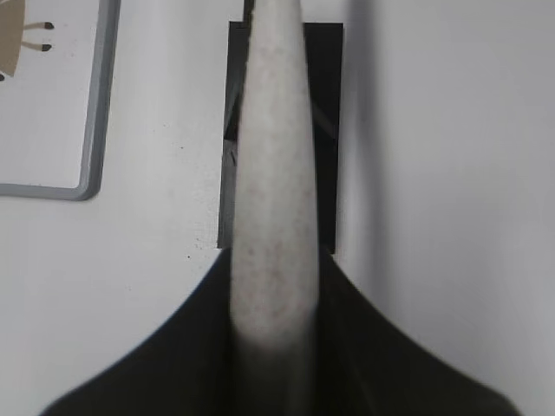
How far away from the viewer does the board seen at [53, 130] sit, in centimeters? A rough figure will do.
30 centimeters
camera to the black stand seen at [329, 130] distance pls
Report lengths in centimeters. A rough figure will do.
25 centimeters
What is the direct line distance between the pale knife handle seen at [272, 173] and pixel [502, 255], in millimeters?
244 millimeters
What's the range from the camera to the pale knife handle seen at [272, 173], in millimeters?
87 millimeters
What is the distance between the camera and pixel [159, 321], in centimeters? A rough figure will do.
29 centimeters
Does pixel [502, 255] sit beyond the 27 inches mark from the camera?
no
